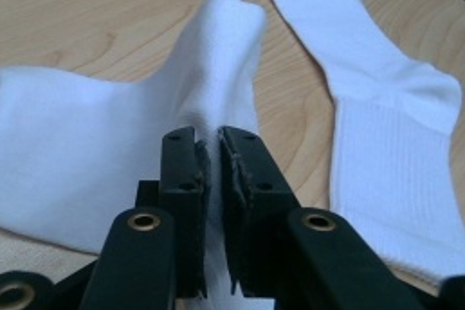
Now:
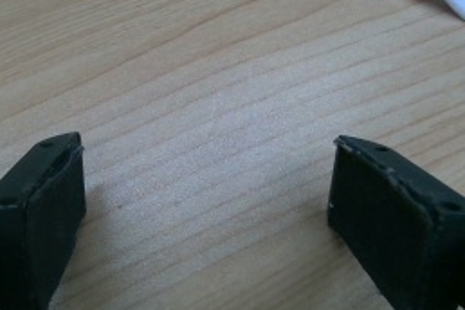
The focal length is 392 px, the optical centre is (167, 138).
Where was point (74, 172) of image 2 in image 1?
on the gripper
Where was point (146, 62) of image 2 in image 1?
out of view
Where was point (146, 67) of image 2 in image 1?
out of view
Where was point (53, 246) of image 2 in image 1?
on the gripper
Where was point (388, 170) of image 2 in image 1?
on the gripper
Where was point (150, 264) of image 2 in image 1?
out of view
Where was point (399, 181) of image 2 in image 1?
on the gripper
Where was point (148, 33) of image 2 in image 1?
out of view
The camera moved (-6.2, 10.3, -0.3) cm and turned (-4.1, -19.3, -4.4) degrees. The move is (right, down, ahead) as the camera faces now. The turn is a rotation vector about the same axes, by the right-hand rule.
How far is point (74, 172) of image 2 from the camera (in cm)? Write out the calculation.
Match in image 1: it moves with the camera, so can't triangulate
Depth ≈ 8.6 cm
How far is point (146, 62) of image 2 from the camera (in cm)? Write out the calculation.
Match in image 1: out of view, so can't triangulate
Depth ≈ 12.9 cm
